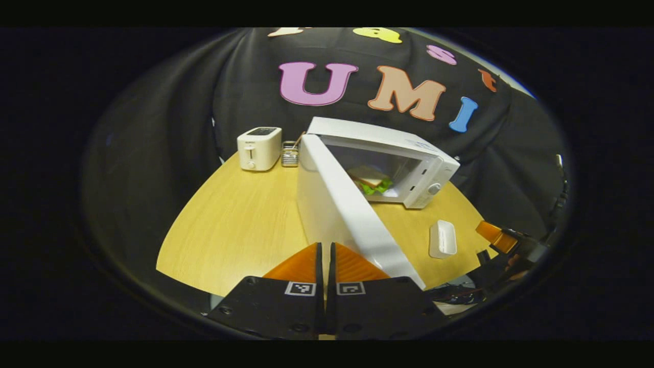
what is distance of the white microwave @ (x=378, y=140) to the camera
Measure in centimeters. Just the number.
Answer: 35.2
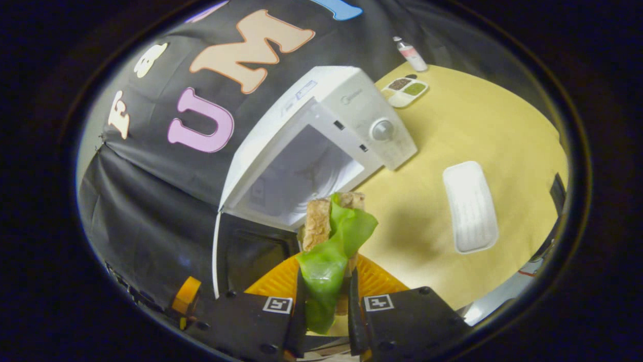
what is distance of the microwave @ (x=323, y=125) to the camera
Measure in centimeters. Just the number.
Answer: 24.8
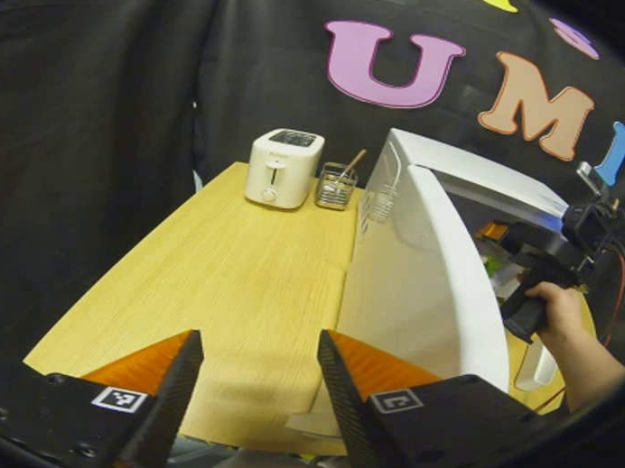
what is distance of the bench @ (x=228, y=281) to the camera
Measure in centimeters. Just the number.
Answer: 41.2
